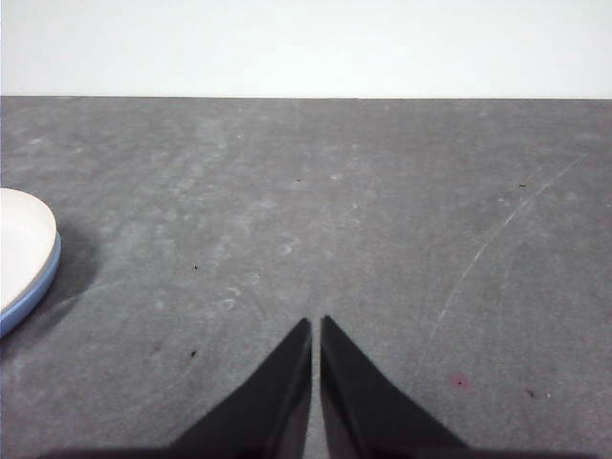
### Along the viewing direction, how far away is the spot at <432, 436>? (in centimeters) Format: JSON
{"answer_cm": 6.8}

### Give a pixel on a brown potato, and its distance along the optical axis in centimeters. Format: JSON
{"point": null, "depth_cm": null}

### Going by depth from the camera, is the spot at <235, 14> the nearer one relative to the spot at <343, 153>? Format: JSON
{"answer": false}

